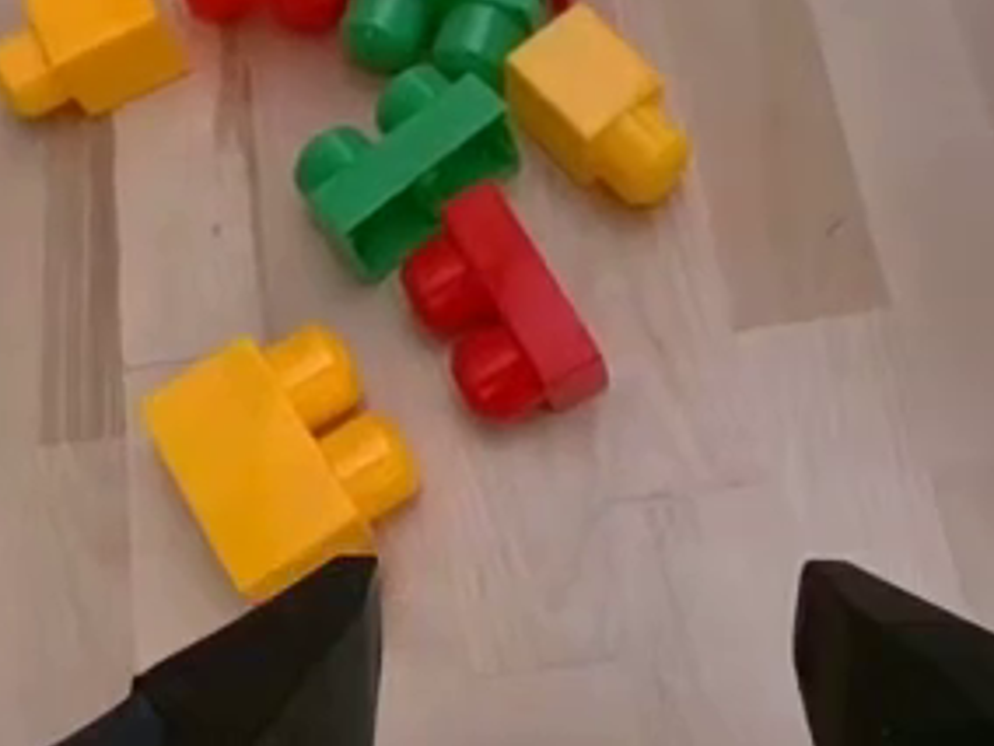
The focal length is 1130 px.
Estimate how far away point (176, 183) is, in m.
0.369
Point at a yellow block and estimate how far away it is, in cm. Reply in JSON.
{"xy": [89, 57], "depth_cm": 35.4}
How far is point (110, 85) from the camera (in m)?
0.367
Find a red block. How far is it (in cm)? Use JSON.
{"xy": [484, 292], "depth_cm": 32.3}
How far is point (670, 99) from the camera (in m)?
0.366
